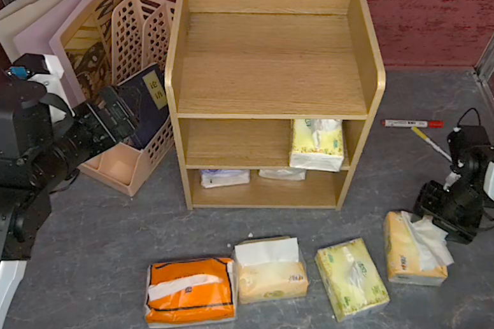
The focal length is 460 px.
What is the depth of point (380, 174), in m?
1.04
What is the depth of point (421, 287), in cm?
87.3
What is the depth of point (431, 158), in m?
1.07
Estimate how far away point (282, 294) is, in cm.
83.4
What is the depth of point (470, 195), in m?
0.73
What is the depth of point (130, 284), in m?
0.88
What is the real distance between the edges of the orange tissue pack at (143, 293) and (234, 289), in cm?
15.6
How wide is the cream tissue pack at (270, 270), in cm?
12.8
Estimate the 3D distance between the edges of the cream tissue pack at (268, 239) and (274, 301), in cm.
11.0
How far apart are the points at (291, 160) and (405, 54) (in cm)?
59.5
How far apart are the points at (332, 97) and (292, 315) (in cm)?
41.1
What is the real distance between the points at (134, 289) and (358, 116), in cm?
52.6
